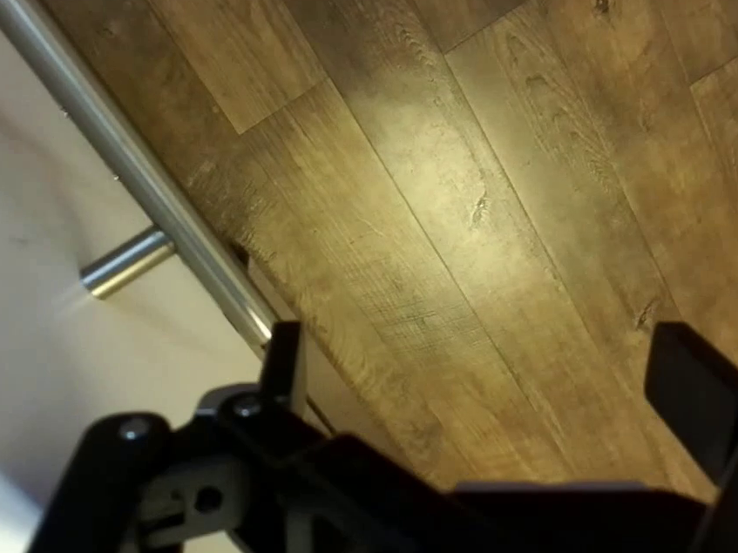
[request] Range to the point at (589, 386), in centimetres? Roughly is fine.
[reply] 112 cm
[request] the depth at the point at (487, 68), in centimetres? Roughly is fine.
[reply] 91 cm
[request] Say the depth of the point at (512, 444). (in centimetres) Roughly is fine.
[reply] 114 cm
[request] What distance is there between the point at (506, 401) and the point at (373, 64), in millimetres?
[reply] 602 mm
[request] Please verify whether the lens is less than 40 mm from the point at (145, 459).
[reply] no
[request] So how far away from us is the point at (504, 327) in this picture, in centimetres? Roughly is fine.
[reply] 106 cm
